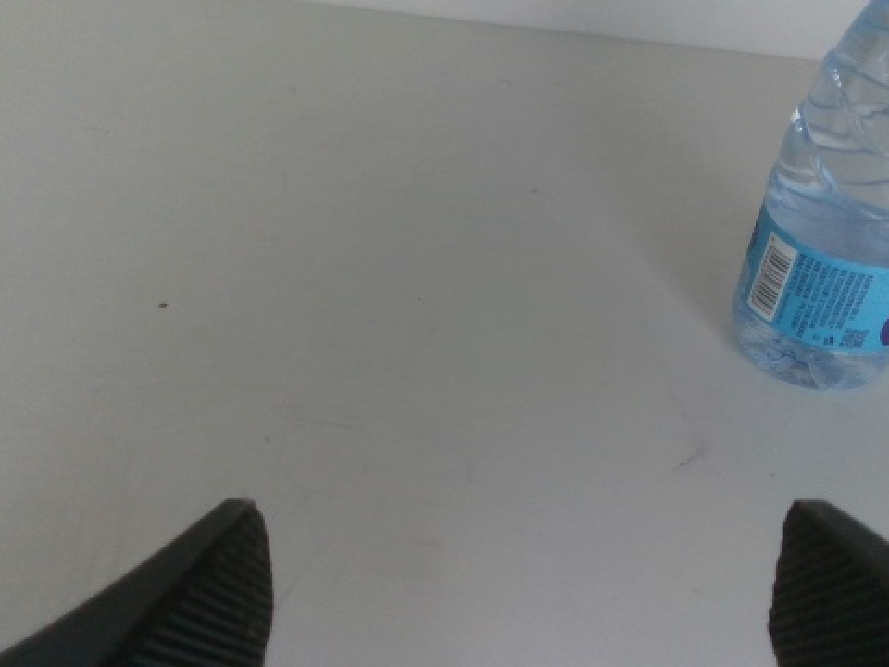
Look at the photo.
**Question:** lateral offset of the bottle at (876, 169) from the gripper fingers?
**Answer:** right 0.115m

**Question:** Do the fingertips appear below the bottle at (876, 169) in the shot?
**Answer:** yes

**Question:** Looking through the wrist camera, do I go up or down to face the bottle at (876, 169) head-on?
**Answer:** up

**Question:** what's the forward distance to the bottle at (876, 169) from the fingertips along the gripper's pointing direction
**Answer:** 0.164m

